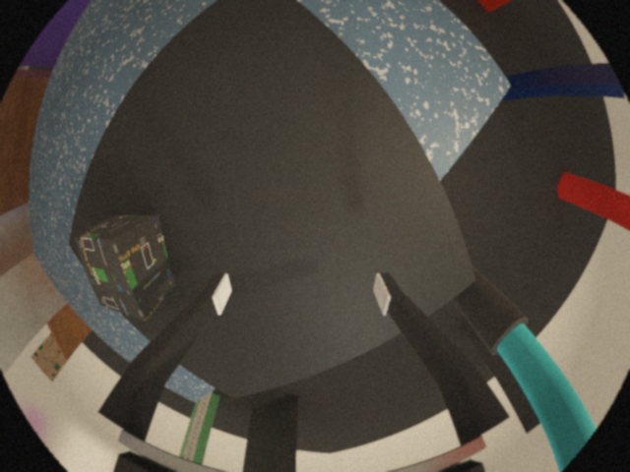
Query: Estimate the camera's range to the box at pixel (x=127, y=264).
A) 6.7 cm B) 11.5 cm
Result: B
Query: What is the depth value of the point at (x=397, y=94)?
A) 25.6 cm B) 6.3 cm C) 12.7 cm D) 51.7 cm
Result: C
Query: What's the 3D distance the point at (x=480, y=111) to the box at pixel (x=127, y=264)?
A) 15.8 cm B) 32.0 cm
Result: B
Query: Where along the depth axis is the point at (x=286, y=188), counting from the camera?
A) 15.2 cm B) 26.3 cm
Result: A
Query: distance camera the point at (x=332, y=312)
A) 42.8 cm B) 92.8 cm C) 19.7 cm
Result: C
